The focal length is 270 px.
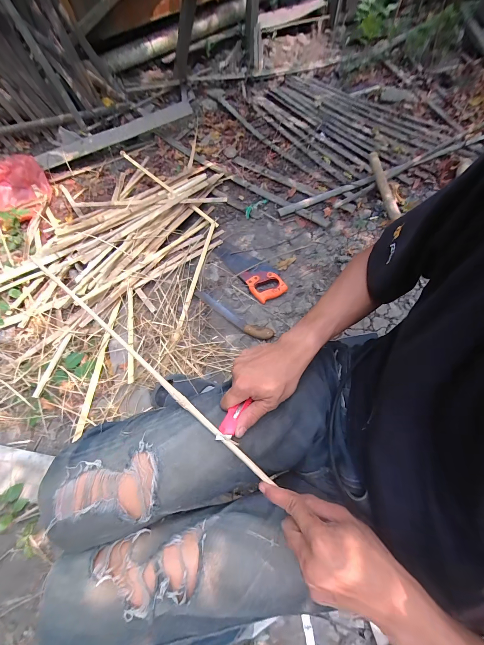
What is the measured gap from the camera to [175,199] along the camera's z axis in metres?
1.090

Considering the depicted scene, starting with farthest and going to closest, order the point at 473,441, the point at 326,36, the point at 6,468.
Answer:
the point at 326,36 → the point at 6,468 → the point at 473,441

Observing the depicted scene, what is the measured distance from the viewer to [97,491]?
290 millimetres

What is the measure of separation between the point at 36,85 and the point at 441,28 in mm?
2022

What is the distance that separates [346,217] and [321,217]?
0.097 metres

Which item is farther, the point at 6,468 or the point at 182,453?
the point at 6,468

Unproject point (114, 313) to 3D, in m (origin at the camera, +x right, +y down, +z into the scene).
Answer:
(-0.429, -0.031, 0.893)

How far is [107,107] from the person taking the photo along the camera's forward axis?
1276 millimetres

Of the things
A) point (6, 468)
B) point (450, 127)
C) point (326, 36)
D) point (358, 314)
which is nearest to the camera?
point (358, 314)

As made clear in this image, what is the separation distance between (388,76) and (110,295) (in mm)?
1871

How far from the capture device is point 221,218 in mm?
1104

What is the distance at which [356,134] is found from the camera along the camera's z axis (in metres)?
1.266

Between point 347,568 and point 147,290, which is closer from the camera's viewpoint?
point 347,568

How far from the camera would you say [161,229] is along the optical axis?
1046 millimetres

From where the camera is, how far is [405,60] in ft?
4.885

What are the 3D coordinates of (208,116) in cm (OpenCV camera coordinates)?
(-17.9, -110.1, 141.9)

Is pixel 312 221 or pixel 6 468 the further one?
pixel 312 221

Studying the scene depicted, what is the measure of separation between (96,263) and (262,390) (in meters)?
0.895

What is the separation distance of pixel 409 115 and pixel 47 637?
2.005 metres

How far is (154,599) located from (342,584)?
0.190 m

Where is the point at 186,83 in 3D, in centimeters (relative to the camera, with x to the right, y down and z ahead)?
(-29.4, -125.4, 139.1)

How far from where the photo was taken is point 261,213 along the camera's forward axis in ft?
3.574

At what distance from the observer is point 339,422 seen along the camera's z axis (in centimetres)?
40.6
